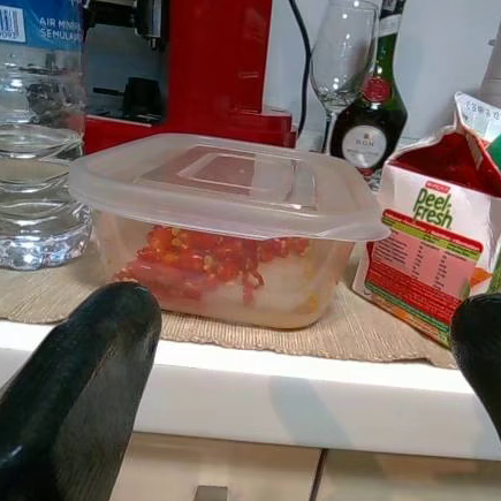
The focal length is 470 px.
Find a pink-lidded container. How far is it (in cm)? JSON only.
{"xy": [240, 230], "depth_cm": 16.7}
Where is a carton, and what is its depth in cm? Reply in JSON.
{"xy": [464, 238], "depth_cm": 20.4}
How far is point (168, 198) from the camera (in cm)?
17.0
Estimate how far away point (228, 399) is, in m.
0.19
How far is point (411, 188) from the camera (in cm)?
21.9
